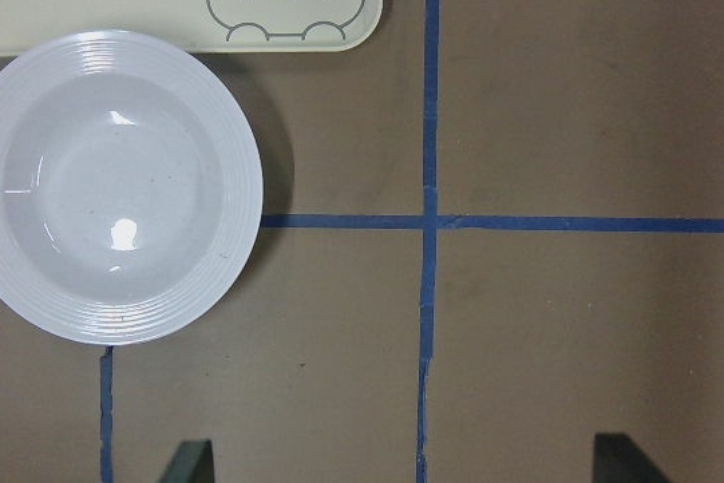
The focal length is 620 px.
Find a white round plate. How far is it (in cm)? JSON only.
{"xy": [107, 166], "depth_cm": 46.2}
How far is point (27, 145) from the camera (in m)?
0.448
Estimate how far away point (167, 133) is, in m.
0.456
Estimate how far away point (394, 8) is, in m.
0.452
